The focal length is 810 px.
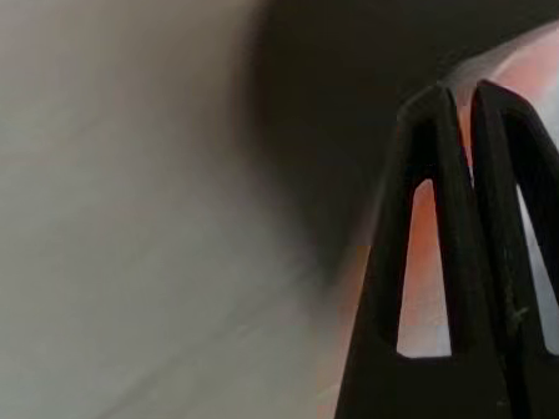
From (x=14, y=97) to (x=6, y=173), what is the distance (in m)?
0.035

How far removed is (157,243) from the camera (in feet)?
1.377

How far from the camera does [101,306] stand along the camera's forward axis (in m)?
0.422

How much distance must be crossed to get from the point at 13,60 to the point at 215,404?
22.1 centimetres

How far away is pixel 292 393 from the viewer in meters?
0.492

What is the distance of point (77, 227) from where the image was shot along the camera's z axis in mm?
401

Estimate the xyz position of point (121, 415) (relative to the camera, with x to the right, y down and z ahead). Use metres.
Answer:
(-0.081, 0.108, 0.453)

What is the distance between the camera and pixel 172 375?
1.493ft

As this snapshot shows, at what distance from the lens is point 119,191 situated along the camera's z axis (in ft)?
1.313

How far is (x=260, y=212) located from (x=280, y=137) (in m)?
0.042

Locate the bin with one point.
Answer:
[398,11]

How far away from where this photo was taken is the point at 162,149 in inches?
15.76

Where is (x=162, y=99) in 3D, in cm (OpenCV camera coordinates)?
(-5.3, -5.3, 39.0)

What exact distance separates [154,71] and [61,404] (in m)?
0.178

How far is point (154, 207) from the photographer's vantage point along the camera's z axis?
411 mm
